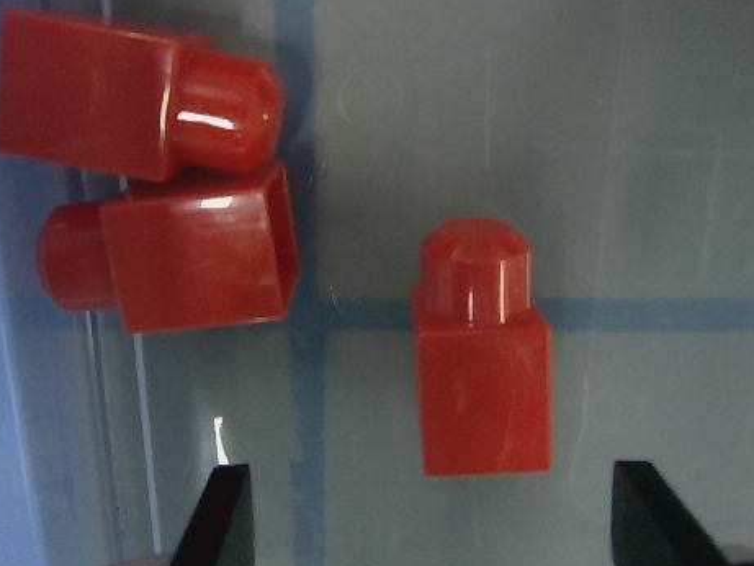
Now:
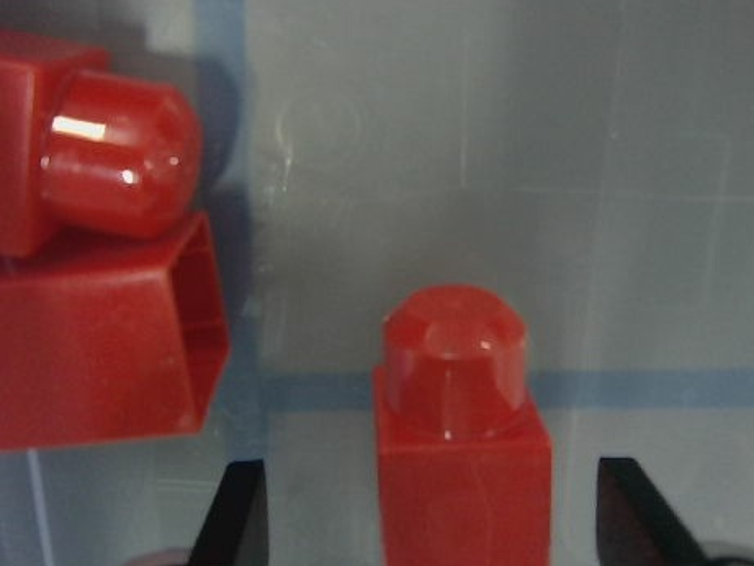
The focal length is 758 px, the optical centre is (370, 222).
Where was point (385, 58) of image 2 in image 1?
[422, 43]
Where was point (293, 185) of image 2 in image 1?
[350, 143]
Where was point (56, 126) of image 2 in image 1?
[184, 87]
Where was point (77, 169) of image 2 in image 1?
[199, 119]
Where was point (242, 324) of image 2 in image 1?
[309, 256]
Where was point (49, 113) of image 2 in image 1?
[180, 77]
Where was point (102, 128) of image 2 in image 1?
[217, 89]
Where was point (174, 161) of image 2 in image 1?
[266, 117]
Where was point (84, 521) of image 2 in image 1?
[179, 419]
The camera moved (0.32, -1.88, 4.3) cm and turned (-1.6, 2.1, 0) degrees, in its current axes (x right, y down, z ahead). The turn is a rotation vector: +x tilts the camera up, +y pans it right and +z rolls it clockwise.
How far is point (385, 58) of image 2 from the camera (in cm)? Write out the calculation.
In image 1: (422, 43)
Lens distortion: small
Corrected for the turn = (422, 43) rotated by (1.6, -2.1, 0) degrees = (394, 21)
Parallax in y = 21 - 58 = -37 px
Pixels from centre = 21 - 222 = -201 px
Depth = (focal length * move down - pixels from centre * move ahead) / parallax = (758 * (-1.88) - (-201) * 4.3) / (-37) = (-1425.04 - (-864.3)) / (-37) = -560.74 / (-37) = 15.2 cm
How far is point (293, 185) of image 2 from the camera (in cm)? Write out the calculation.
In image 1: (350, 143)
Lens distortion: small
Corrected for the turn = (350, 143) rotated by (1.6, -2.1, 0) degrees = (322, 121)
Parallax in y = 121 - 185 = -64 px
Pixels from centre = 121 - 222 = -101 px
Depth = (focal length * move down - pixels from centre * move ahead) / parallax = (758 * (-1.88) - (-101) * 4.3) / (-64) = (-1425.04 - (-434.3)) / (-64) = -990.74 / (-64) = 15.5 cm
